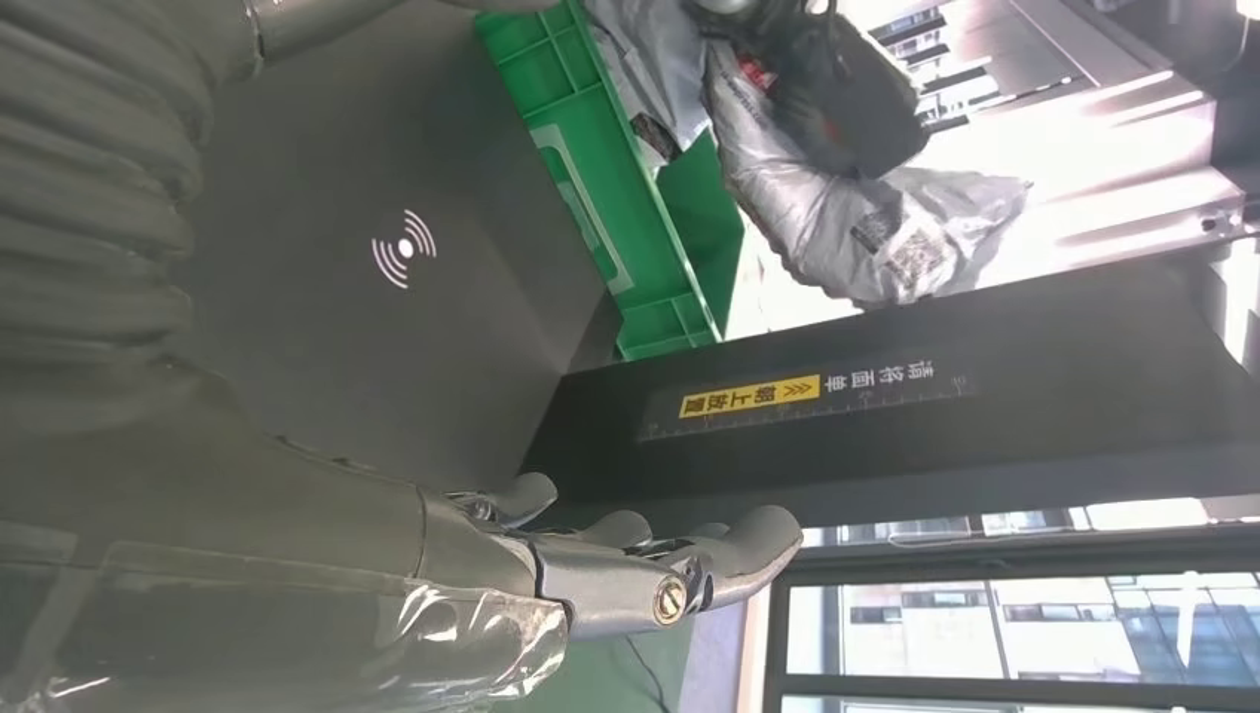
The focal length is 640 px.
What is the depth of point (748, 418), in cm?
40.6
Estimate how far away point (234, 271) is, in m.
0.303
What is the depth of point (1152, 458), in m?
0.285
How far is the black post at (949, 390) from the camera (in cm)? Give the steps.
Actual size ≈ 40.6 cm
Opposite edges: (542, 421), (1243, 369)
Apparent size = √((1243 - 542)² + (421 - 369)²) = 703 px
Distance from the camera = focal length × actual size / apparent size = 640 × 40.6 / 703 = 37.0 cm
